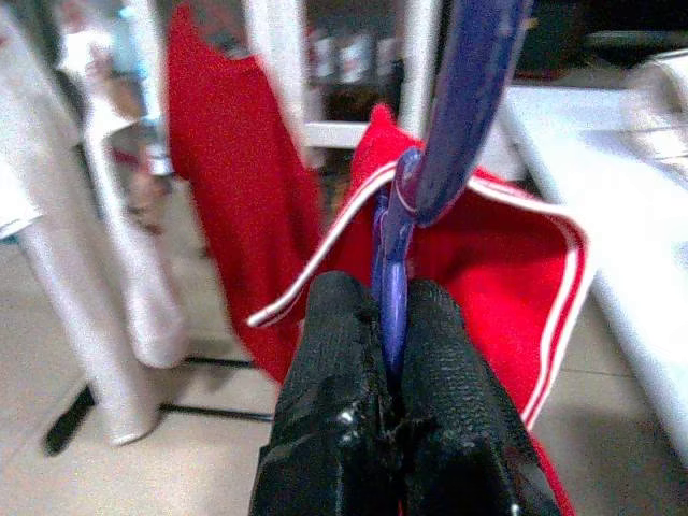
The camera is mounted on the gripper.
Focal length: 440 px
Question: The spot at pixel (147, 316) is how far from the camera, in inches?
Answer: 33.1 inches

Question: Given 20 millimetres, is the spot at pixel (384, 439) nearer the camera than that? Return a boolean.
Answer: false

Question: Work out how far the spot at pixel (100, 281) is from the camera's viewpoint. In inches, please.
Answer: 31.6 inches

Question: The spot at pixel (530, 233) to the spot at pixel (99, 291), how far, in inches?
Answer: 33.8 inches

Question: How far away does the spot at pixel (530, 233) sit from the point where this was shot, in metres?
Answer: 0.112 metres

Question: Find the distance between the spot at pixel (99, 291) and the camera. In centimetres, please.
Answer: 80.6 centimetres

